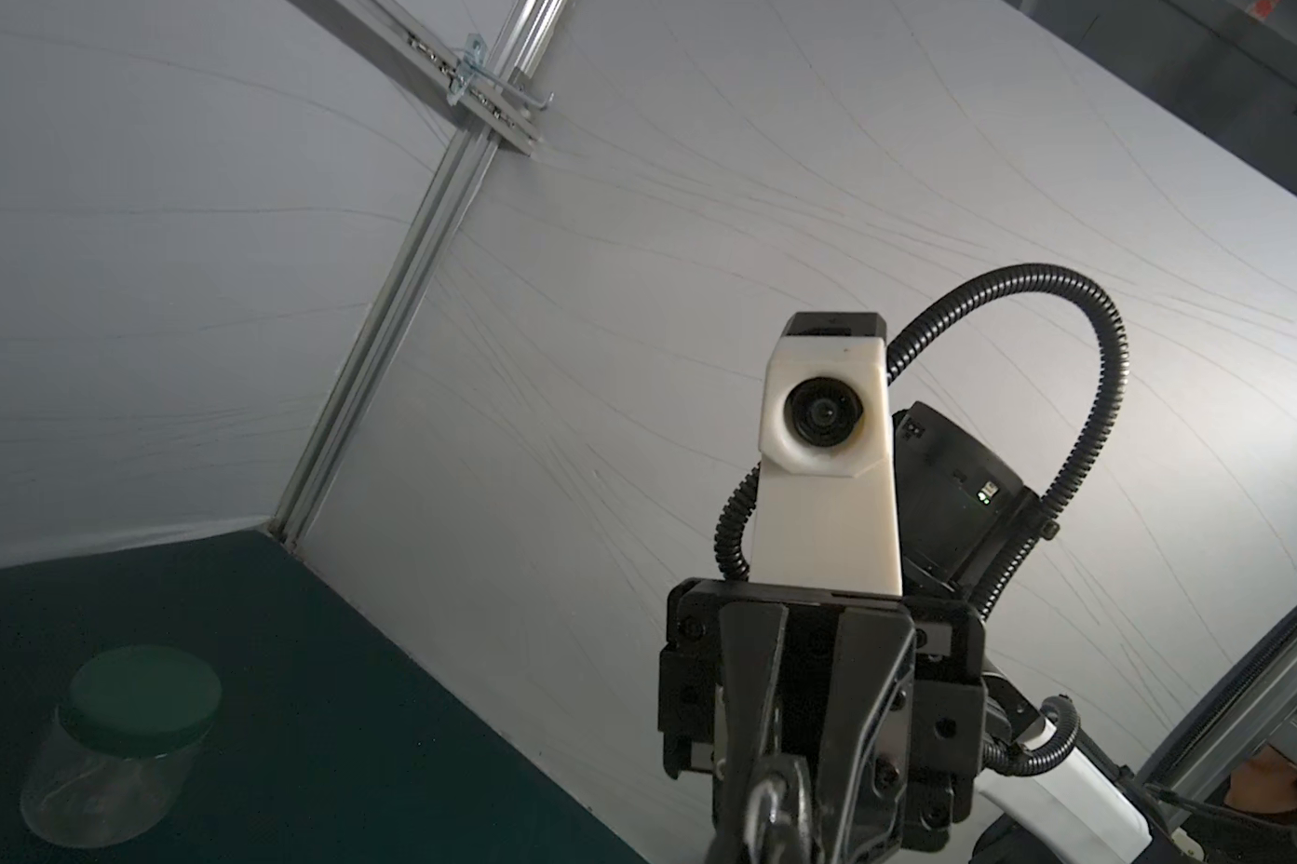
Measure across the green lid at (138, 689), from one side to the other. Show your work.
True size ≈ 7.9 cm
Opposite edges: (138, 645), (138, 756)
Size in the image = 756 - 645 = 111 px
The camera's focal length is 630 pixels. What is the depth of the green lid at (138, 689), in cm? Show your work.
Depth = focal length × true size / size in the image = 630 × 7.9 / 111 = 44.8 cm
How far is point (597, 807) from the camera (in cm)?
81.5
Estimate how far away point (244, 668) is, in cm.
62.9
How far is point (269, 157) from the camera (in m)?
0.569
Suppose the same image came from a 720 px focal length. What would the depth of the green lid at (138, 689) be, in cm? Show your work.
Depth = focal length × true size / size in the image = 720 × 7.9 / 111 = 51.2 cm
